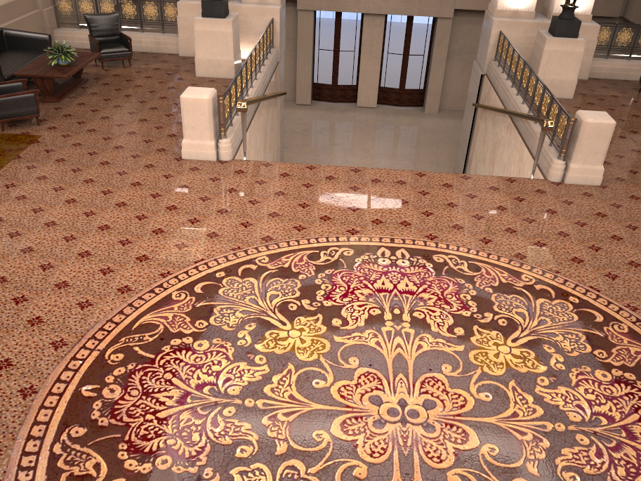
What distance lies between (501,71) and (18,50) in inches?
329

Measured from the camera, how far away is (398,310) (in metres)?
5.40

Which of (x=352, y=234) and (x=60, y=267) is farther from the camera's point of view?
(x=352, y=234)

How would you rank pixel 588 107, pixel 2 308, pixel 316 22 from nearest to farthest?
pixel 2 308 < pixel 588 107 < pixel 316 22

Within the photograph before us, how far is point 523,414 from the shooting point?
4.35 m

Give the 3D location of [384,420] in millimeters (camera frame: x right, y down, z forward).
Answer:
(449, 1259, 4244)

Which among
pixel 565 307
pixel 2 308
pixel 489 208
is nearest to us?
pixel 2 308

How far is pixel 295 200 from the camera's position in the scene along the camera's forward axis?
283 inches

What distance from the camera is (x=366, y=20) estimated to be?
18571 millimetres

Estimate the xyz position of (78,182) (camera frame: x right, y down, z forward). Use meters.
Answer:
(-2.84, -0.68, 7.36)

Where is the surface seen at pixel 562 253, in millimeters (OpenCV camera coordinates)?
(2485, 134, 6387)

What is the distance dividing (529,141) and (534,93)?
849mm

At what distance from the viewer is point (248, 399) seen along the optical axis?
14.3ft

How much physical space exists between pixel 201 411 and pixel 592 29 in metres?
10.8

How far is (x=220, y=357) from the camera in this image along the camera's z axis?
4.75m

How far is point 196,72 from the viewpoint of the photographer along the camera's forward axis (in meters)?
11.3

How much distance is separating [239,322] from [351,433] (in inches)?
59.0

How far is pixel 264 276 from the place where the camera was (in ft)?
19.0

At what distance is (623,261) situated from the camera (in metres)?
6.29

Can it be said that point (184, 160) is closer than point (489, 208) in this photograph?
No

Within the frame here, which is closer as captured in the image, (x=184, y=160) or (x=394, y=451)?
(x=394, y=451)

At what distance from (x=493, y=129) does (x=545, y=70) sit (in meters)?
1.26

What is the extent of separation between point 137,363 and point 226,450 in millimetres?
1138
